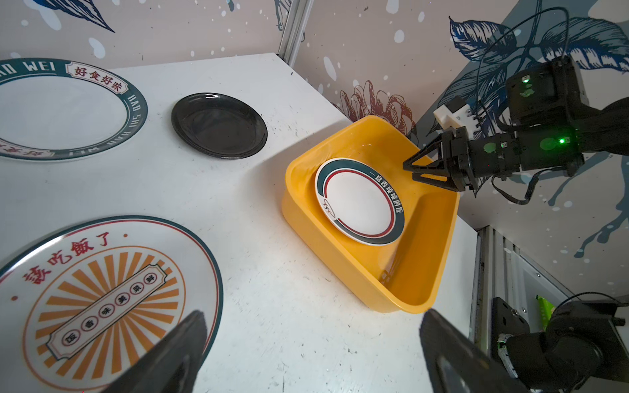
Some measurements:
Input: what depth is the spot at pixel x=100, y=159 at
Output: about 28.1 centimetres
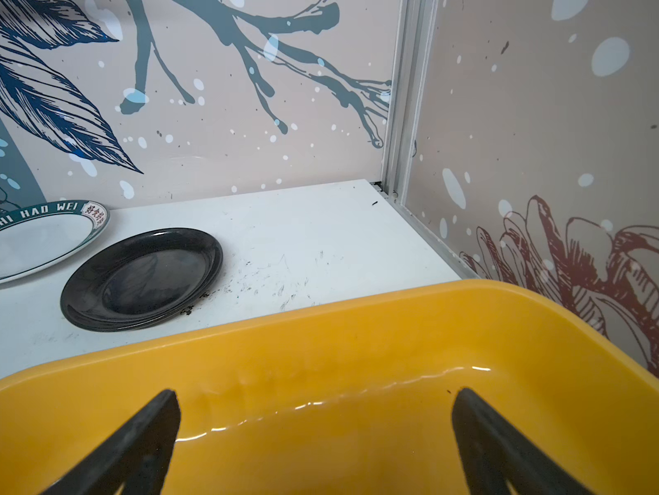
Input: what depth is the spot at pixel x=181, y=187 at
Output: about 45.1 centimetres
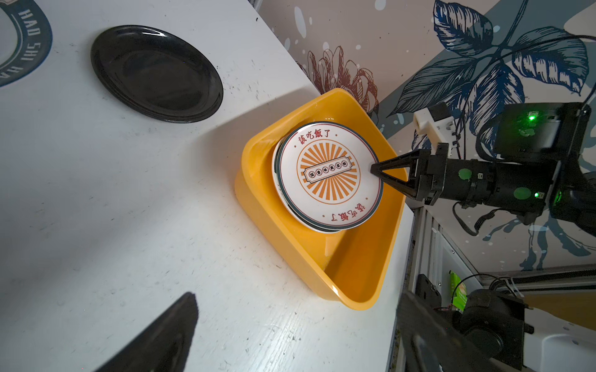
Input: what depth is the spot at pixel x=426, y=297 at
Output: about 42.9 centimetres
